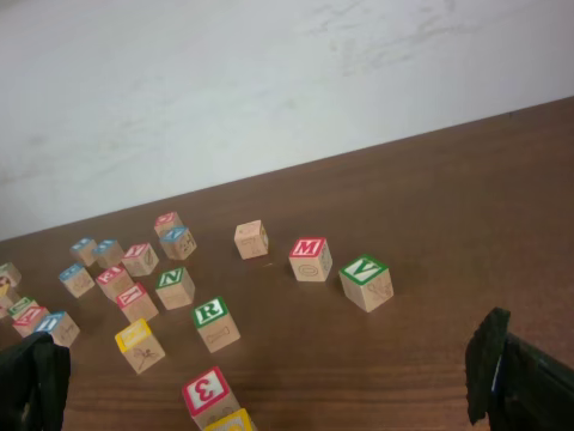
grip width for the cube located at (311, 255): 3.9 cm.
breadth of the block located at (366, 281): 4.2 cm.
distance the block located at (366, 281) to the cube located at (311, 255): 6.7 cm.
